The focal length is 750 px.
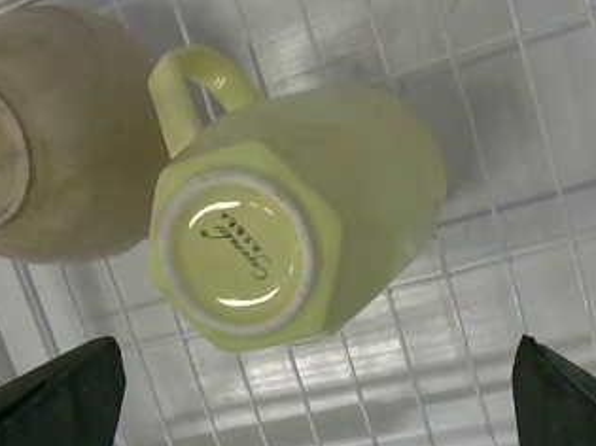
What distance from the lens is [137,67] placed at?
1.050ft

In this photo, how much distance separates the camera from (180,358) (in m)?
0.411

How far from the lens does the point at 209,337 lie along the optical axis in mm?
220

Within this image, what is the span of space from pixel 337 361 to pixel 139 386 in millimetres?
121

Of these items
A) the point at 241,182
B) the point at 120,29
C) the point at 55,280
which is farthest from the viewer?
the point at 55,280

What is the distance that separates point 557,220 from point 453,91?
0.243ft

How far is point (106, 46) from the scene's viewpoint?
0.314m

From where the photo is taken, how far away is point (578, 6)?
0.307 metres

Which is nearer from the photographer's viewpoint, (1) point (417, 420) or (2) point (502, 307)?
(2) point (502, 307)

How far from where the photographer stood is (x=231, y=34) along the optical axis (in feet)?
1.184

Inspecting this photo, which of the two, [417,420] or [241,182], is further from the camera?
[417,420]

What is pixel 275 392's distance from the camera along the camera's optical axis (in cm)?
39.5

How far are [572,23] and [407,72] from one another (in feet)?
0.238

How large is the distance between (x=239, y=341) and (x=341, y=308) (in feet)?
0.102

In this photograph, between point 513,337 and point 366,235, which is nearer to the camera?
point 366,235

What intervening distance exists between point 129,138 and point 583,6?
0.194 metres

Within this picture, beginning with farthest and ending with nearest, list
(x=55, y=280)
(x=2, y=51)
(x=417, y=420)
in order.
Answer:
(x=55, y=280)
(x=417, y=420)
(x=2, y=51)

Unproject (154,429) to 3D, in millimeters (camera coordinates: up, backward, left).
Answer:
(-120, -427, 82)

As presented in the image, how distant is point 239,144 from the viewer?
0.205m

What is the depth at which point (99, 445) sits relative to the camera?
0.138 metres

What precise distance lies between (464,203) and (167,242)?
0.561 ft

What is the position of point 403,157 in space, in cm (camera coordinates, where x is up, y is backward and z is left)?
(2.2, -25.5, -3.6)

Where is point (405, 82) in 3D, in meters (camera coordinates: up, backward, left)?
(0.063, -0.338, -0.049)
